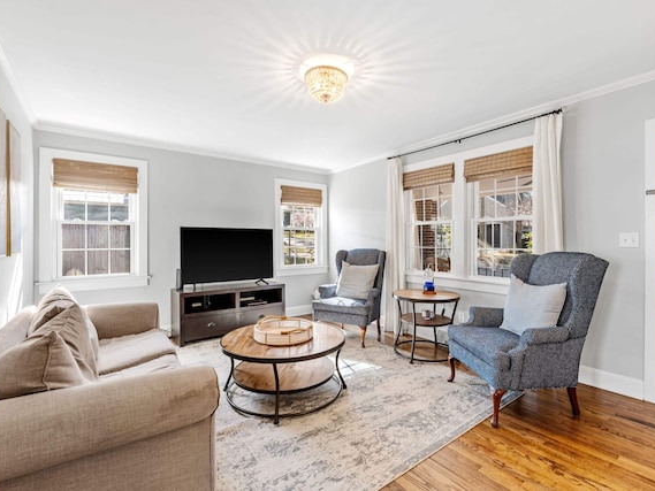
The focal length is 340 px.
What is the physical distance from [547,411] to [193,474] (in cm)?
236

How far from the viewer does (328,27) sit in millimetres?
1978

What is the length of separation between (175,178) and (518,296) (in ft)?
13.6

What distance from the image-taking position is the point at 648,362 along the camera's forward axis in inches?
96.6

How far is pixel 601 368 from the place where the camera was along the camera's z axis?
271 cm

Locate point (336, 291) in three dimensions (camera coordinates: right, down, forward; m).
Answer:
(0.13, 0.61, 4.46)

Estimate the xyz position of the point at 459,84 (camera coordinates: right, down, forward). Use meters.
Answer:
(1.05, -1.28, 2.64)

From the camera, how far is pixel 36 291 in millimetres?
3659

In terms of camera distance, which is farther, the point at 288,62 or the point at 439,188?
the point at 439,188

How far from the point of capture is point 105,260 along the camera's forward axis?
4.10 m

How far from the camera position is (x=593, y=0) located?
5.65 ft

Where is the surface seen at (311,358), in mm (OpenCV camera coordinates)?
(-102, 746, 2233)

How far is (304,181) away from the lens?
5.54 meters

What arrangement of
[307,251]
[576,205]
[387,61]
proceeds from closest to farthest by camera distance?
[387,61] → [576,205] → [307,251]

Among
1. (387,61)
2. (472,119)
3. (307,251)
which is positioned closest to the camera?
(387,61)

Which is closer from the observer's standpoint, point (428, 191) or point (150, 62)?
point (150, 62)

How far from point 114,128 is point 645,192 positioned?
16.3 feet

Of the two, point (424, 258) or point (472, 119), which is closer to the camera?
point (472, 119)

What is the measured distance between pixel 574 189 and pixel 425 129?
1.57 meters

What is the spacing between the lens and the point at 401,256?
4320mm

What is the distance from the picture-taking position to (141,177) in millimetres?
4201

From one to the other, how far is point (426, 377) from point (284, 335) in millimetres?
1361

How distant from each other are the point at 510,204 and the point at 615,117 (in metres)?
1.07
